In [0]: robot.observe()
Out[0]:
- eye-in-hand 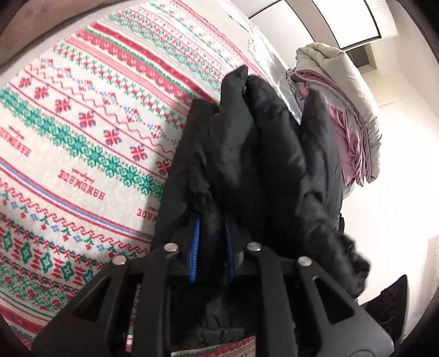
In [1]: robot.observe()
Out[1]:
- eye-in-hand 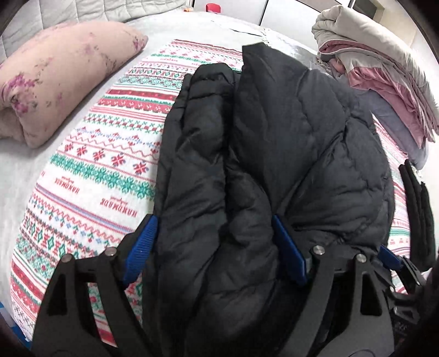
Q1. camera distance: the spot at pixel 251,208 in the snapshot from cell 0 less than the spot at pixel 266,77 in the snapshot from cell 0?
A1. Yes.

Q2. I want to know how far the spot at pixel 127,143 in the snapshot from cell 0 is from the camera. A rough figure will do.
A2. 134 millimetres.

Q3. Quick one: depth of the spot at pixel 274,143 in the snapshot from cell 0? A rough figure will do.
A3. 130 millimetres.

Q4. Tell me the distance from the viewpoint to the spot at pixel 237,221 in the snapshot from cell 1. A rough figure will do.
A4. 104 millimetres.

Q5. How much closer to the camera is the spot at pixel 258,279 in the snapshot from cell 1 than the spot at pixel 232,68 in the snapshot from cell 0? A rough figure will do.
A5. 237 millimetres.

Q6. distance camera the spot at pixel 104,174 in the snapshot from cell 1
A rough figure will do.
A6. 157 millimetres.

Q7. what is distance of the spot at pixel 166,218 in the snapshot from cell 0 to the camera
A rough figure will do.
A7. 114 millimetres.

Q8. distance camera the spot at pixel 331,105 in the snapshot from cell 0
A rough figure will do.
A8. 554 millimetres.

